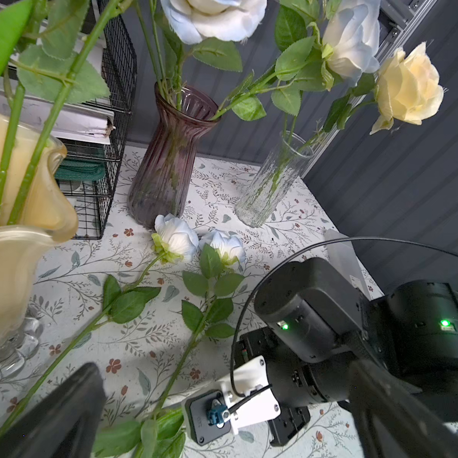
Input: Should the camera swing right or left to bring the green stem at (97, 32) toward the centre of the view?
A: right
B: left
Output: B
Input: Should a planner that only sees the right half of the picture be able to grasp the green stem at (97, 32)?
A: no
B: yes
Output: A
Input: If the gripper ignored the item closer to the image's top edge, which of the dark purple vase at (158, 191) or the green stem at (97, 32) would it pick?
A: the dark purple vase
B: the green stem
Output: A
